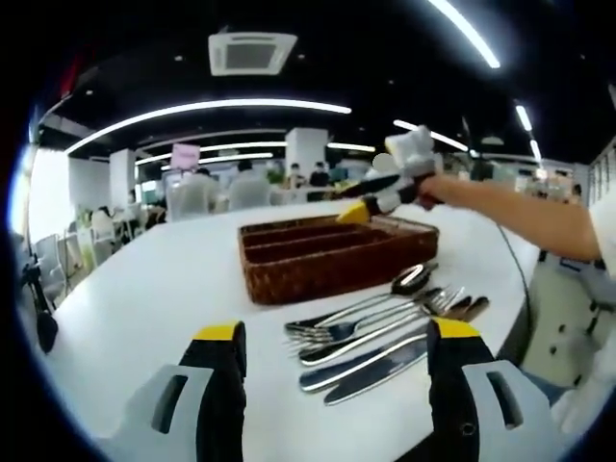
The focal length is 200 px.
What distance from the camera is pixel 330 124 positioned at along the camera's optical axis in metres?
3.687

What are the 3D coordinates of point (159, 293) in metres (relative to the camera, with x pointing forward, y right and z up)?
(0.224, -0.250, -0.084)

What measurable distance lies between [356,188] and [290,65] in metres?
2.820

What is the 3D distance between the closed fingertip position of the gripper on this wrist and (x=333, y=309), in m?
0.097

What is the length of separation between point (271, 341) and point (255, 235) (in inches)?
9.31

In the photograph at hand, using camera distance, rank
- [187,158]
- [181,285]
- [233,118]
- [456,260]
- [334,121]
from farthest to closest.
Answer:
1. [334,121]
2. [233,118]
3. [187,158]
4. [456,260]
5. [181,285]

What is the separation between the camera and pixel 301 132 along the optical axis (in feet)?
11.203

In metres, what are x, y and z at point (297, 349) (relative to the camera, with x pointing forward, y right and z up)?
(0.156, -0.023, -0.097)

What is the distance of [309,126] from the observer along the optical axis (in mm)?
3640

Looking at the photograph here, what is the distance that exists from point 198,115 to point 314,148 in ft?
8.063

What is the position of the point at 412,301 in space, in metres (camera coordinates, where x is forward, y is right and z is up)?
(0.215, 0.102, -0.075)

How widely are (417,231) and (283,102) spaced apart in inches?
133.92

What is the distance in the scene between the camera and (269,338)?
0.556 feet

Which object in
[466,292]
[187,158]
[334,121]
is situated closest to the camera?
[466,292]

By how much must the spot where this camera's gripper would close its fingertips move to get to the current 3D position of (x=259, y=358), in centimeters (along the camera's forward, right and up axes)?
(1.9, -5.2, -5.1)

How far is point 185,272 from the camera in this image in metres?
0.301

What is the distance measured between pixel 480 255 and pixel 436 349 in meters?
0.365

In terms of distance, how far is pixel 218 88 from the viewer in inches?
83.38

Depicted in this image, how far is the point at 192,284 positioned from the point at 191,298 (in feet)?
0.152

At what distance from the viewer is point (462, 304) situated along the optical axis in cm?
19.3

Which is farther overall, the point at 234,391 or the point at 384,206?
the point at 384,206

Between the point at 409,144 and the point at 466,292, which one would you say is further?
the point at 409,144

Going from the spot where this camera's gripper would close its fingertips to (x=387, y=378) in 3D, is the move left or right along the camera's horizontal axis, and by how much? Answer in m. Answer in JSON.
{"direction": "right", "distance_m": 0.048}

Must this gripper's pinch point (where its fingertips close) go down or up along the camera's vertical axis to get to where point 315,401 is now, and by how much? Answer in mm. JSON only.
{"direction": "down", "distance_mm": 60}

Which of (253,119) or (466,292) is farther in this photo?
(253,119)

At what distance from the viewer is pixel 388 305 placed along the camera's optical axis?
0.707 ft

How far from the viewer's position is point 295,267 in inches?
9.07
